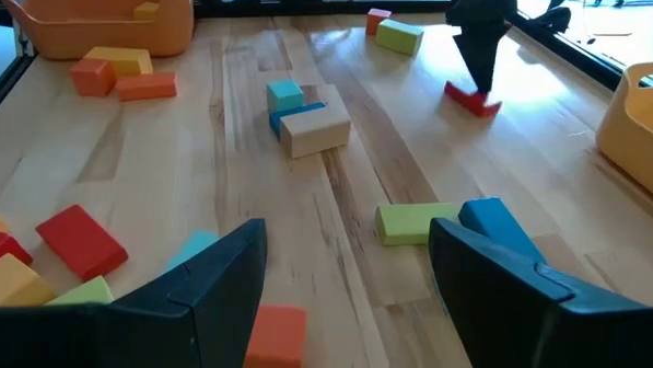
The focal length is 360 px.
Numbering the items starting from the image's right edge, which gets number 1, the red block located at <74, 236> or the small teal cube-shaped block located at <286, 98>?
The small teal cube-shaped block
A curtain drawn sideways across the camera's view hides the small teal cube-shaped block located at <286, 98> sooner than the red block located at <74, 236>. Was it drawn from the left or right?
Right
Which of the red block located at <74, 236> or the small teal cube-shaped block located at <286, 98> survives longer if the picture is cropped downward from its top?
The red block
